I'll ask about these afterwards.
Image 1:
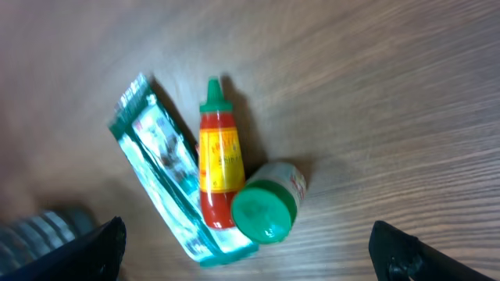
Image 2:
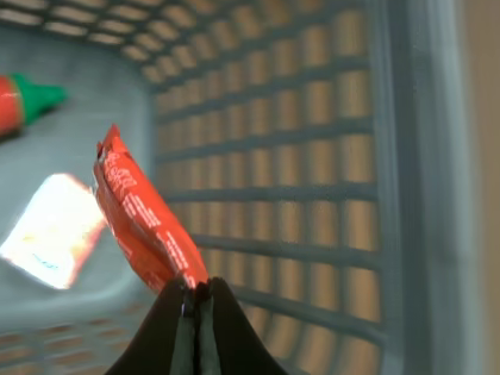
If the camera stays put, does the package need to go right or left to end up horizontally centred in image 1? Right.
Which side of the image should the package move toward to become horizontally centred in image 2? Right.
